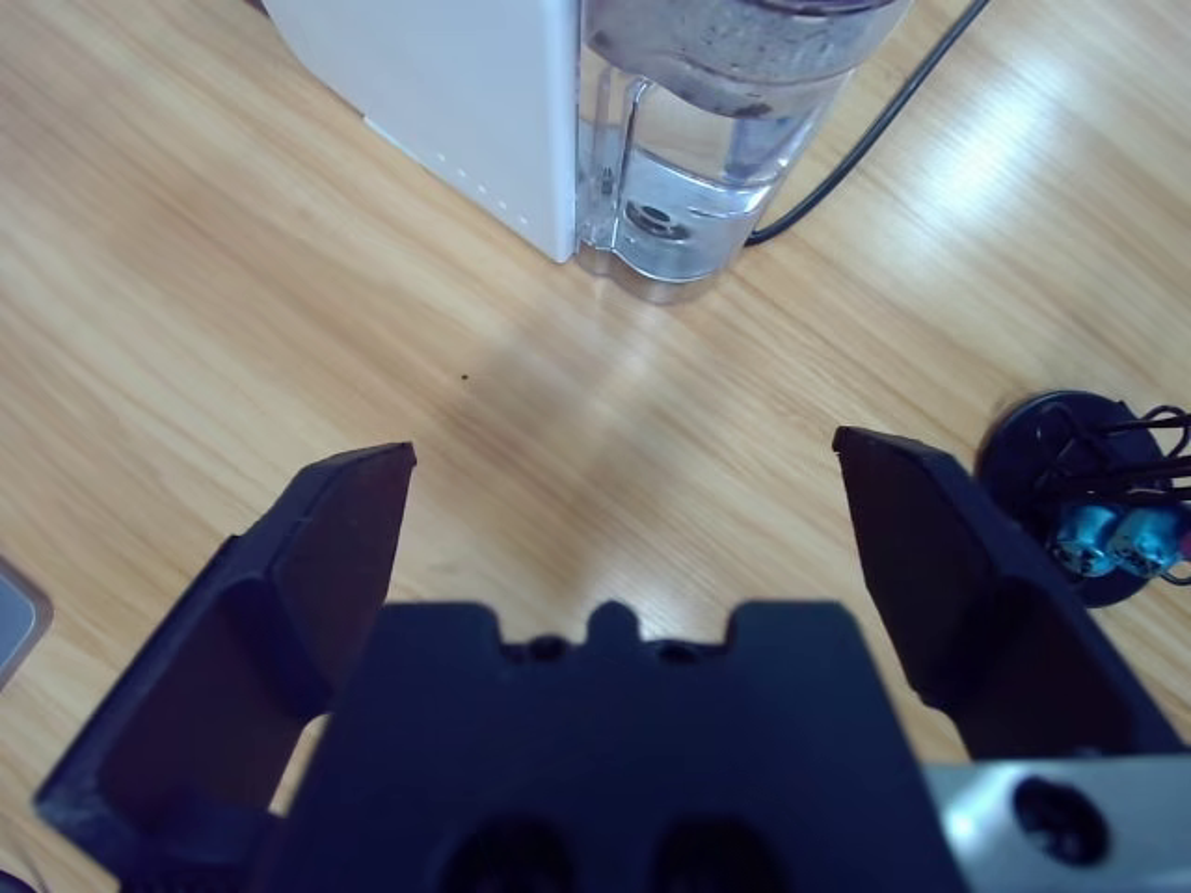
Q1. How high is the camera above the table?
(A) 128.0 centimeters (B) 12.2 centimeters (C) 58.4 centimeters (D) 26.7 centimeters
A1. D

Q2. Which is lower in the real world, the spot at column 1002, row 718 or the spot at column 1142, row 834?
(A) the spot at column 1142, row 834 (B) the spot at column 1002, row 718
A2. B

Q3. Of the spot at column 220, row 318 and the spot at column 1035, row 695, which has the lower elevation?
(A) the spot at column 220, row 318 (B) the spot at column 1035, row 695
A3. A

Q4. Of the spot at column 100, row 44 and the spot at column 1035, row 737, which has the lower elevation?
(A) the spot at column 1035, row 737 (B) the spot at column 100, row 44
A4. B

